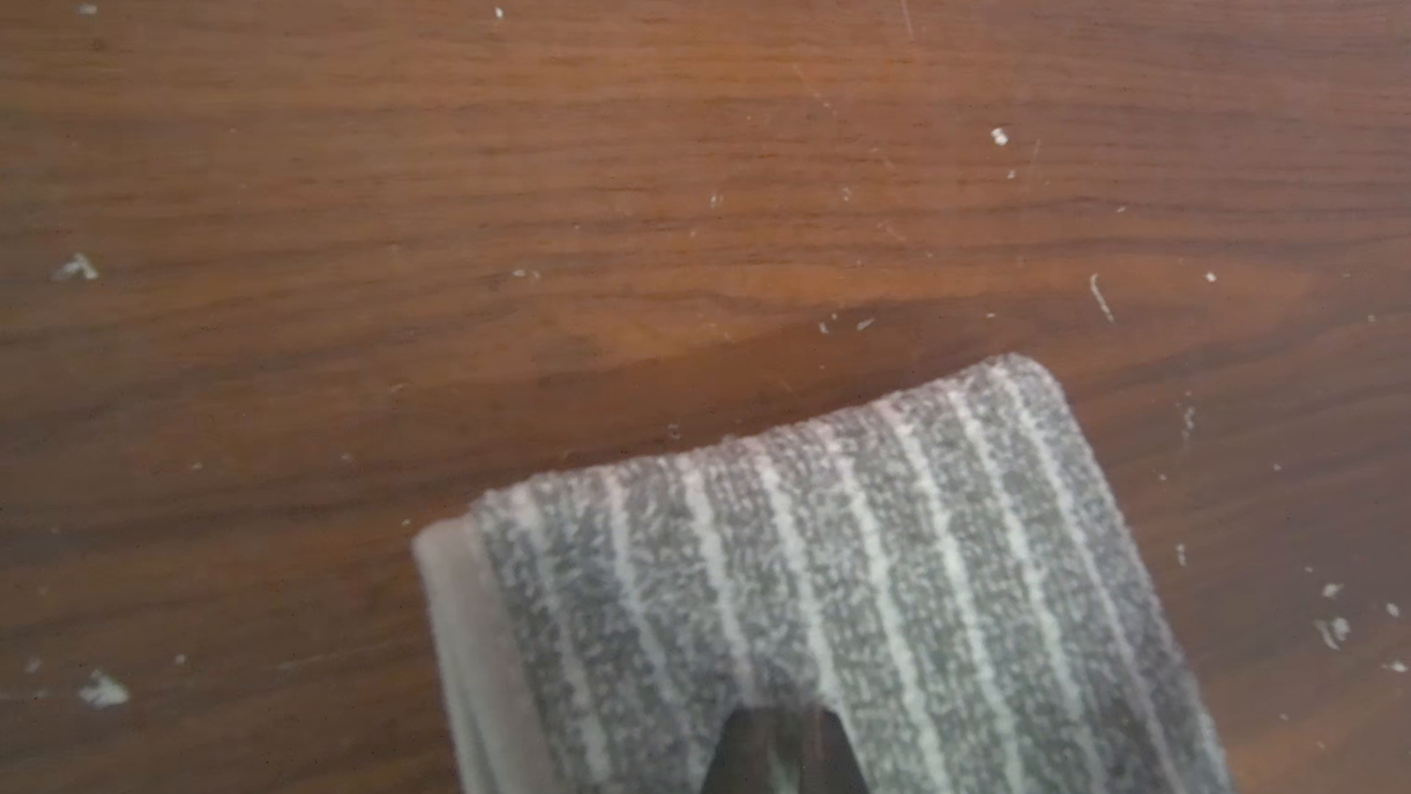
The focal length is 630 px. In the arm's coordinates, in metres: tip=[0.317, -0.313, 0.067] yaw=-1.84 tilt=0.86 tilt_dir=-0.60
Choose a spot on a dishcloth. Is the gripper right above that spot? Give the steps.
Dishcloth: at (849, 534)
Where the gripper would land: (776, 705)
Offset right in the image: about 0.012 m
Offset up in the image: about 0.024 m
Image right, in the arm's axes = (cos(yaw), sin(yaw)) = (cos(-1.84), sin(-1.84)) = (-0.266, -0.964)
Image up, in the arm's axes = (-sin(yaw), cos(yaw)) = (0.964, -0.266)
Move = offset right * image right + offset up * image up = 0.012 * (-0.266, -0.964) + 0.024 * (0.964, -0.266) = (0.020, -0.018) m
Goal = tip + move = (0.317, -0.313) + (0.020, -0.018) = (0.337, -0.331) m
Length of the move = sqrt(0.020^2 + (-0.018)^2) = 0.027 m
Lined up (within 0.02 m)? 0.027 >= 0.02, so no
